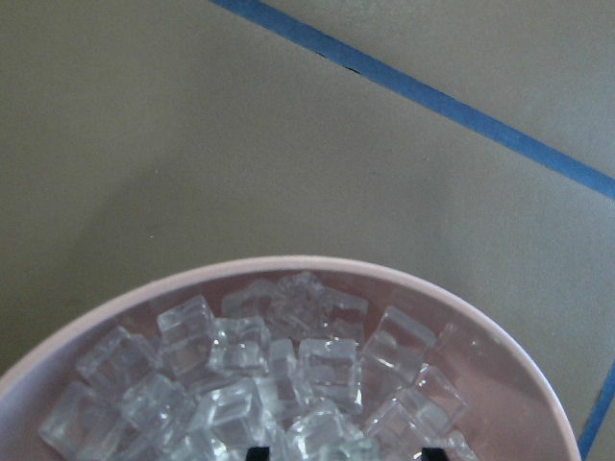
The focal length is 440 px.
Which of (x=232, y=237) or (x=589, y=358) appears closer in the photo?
(x=232, y=237)

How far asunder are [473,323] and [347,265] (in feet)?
0.146

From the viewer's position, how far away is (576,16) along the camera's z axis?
0.230 meters

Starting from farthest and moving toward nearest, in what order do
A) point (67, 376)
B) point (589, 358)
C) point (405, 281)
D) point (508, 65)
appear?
point (589, 358) → point (508, 65) → point (67, 376) → point (405, 281)

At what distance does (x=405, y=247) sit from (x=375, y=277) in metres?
0.109

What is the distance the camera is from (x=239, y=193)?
0.694 feet

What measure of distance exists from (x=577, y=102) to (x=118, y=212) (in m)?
0.239

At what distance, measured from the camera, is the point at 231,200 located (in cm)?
21.1

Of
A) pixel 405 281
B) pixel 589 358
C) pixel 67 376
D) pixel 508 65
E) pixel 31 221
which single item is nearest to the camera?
pixel 405 281

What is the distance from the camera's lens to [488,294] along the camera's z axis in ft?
0.782

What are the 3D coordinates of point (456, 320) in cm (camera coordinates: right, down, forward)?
(4.7, 2.9, 14.0)

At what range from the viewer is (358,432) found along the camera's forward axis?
0.561 feet

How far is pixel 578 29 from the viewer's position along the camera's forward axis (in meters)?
0.231

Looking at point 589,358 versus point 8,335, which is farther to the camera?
point 589,358

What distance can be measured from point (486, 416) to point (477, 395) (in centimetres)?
1.0

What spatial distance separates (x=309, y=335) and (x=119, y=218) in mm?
104

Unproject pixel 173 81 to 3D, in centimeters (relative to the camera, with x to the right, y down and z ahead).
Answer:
(-6.1, -6.7, 20.1)

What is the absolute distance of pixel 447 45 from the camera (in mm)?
220

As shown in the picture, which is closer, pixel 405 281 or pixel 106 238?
pixel 405 281

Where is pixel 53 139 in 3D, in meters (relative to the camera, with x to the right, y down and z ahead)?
(-0.113, -0.039, 0.196)

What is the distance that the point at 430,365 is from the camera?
17.8cm

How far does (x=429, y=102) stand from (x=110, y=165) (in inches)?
6.09

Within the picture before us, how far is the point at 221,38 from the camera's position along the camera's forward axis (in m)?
0.203
